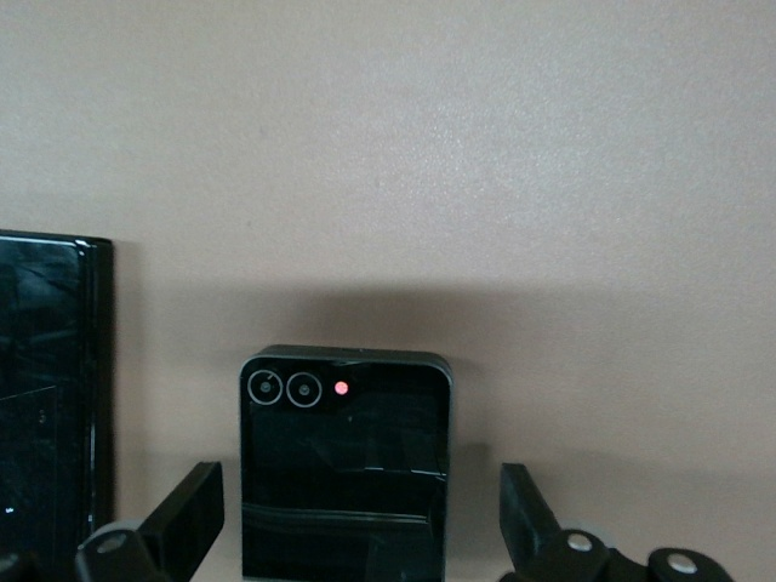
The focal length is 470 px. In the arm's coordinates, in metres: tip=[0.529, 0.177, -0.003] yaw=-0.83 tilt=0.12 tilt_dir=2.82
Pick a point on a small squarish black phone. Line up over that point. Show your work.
Small squarish black phone: at (344, 479)
Going straight down, the gripper lands at: (362, 473)
Offset right in the image ≈ -0.004 m
Offset up in the image ≈ 0.003 m
Image right, in the arm's axes = (cos(yaw), sin(yaw)) = (cos(-0.83), sin(-0.83)) = (0.675, -0.738)
Image up, in the arm's axes = (-sin(yaw), cos(yaw)) = (0.738, 0.675)
Move = offset right · image right + offset up · image up = -0.004 · (0.675, -0.738) + 0.003 · (0.738, 0.675) = (0.000, 0.005) m
Target = tip + move = (0.529, 0.177) + (0.000, 0.005) = (0.529, 0.182) m
Distance to move = √(0.000² + 0.005²) = 0.005 m
Lined up already (within 0.02 m)? 0.005 < 0.02, so yes
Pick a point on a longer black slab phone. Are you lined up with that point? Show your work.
Longer black slab phone: at (43, 401)
Going straight down, the gripper lands at: (362, 473)
Offset right in the image ≈ -0.115 m
Offset up in the image ≈ 0.025 m
Image right, in the arm's axes = (cos(yaw), sin(yaw)) = (cos(-0.83), sin(-0.83)) = (0.675, -0.738)
Image up, in the arm's axes = (-sin(yaw), cos(yaw)) = (0.738, 0.675)
Move = offset right · image right + offset up · image up = -0.115 · (0.675, -0.738) + 0.025 · (0.738, 0.675) = (-0.059, 0.102) m
Target = tip + move = (0.529, 0.177) + (-0.059, 0.102) = (0.470, 0.279) m
Distance to move = √((-0.059)² + 0.102²) = 0.118 m
Lined up (within 0.02 m)? 0.118 ≥ 0.02, so no
